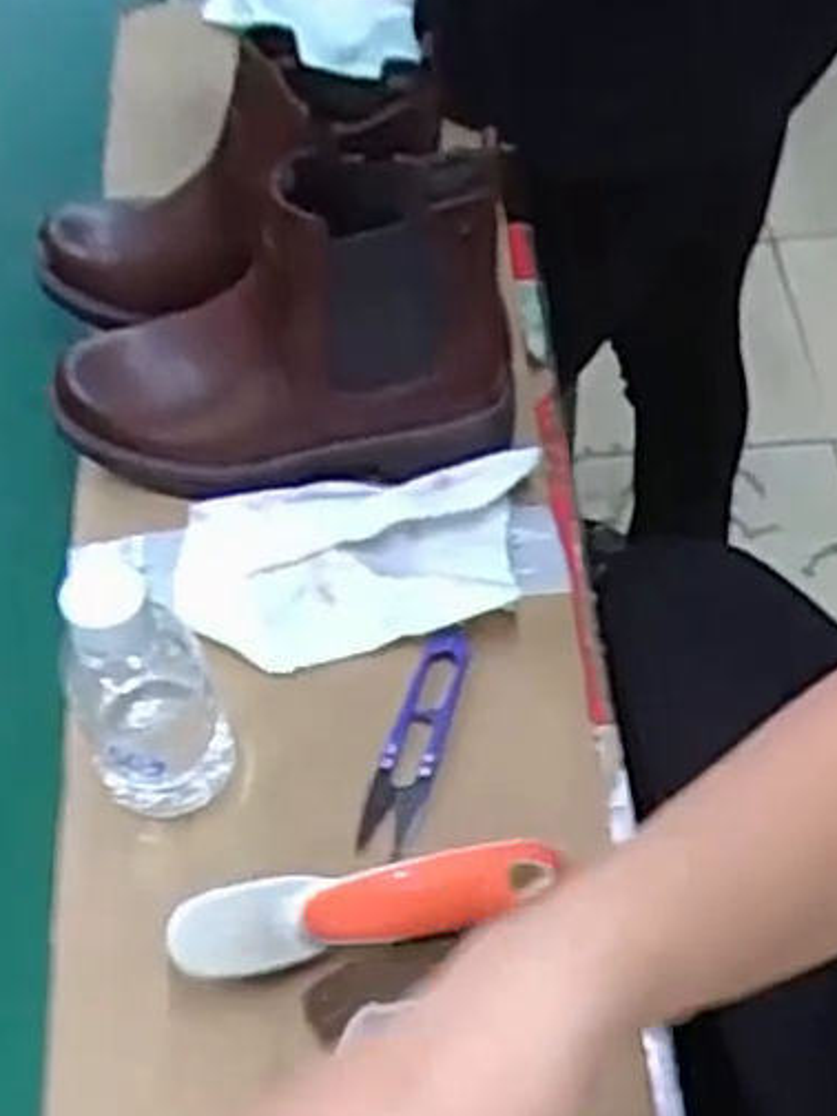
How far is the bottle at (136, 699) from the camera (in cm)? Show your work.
Edge pixels: (86, 547), (188, 816)
True size across the line of sight ≈ 11.7 cm
Size in the image = √((188 − 86)² + (816 − 547)²) = 288 px
Focal length ≈ 1340 px
Depth = focal length × true size / size in the image = 1340 × 11.7 / 288 = 54.4 cm
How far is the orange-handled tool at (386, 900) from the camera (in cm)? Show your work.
Edge pixels: (166, 948), (561, 861)
True size across the line of sight ≈ 16.7 cm
Size in the image = √((561 − 166)² + (948 − 861)²) = 404 px
Depth = focal length × true size / size in the image = 1340 × 16.7 / 404 = 55.4 cm
